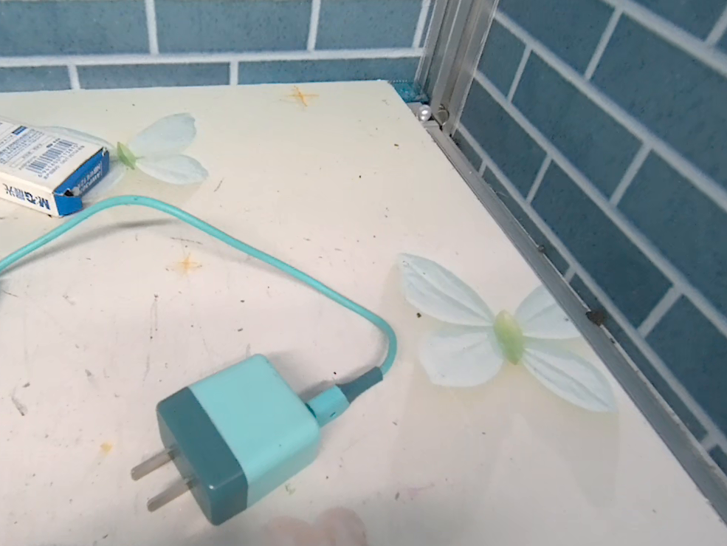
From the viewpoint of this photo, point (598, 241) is 35.6cm away.
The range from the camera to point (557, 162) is 38.7cm.
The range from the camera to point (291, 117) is 37.3cm.
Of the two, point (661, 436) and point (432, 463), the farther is point (661, 436).
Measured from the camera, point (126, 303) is 21.8cm away.
